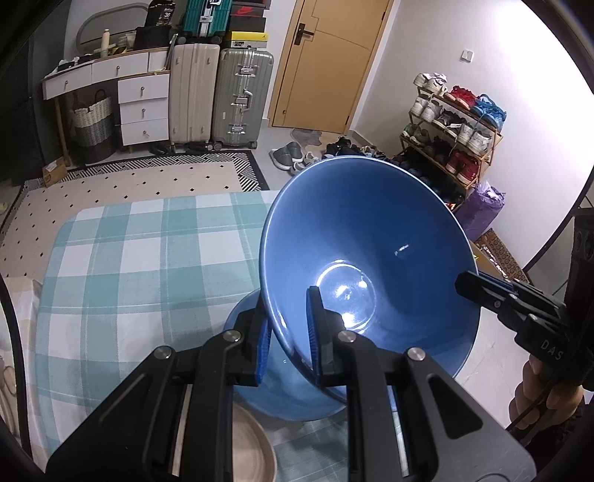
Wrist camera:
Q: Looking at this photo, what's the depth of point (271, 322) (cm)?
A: 9.4cm.
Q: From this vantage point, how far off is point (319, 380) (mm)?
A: 66mm.
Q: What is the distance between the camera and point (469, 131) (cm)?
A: 133.4cm.
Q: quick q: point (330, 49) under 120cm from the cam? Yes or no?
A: No.
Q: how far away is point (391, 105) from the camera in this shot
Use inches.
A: 89.4in.
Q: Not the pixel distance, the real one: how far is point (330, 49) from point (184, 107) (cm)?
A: 183.7cm.
